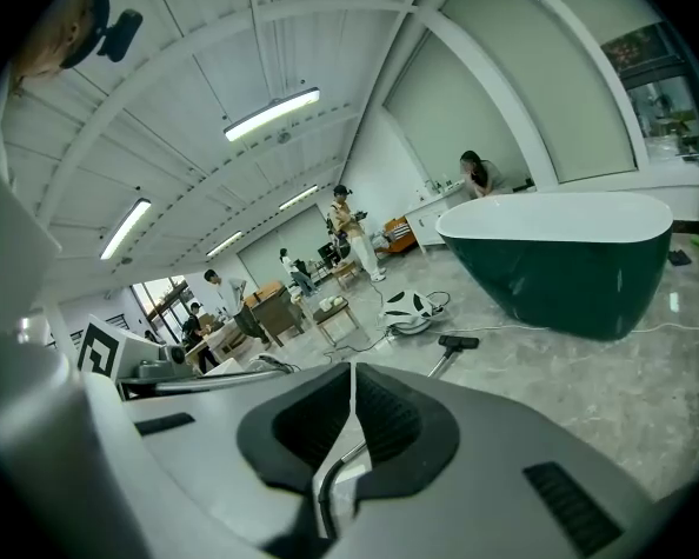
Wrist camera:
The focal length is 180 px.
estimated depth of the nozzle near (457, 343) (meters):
0.9
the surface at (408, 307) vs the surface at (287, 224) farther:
surface at (287, 224)
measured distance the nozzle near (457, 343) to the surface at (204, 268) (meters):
6.6
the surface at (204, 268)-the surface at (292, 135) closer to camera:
surface at (292, 135)
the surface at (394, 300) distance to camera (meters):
1.5
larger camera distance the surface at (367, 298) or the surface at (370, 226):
surface at (370, 226)
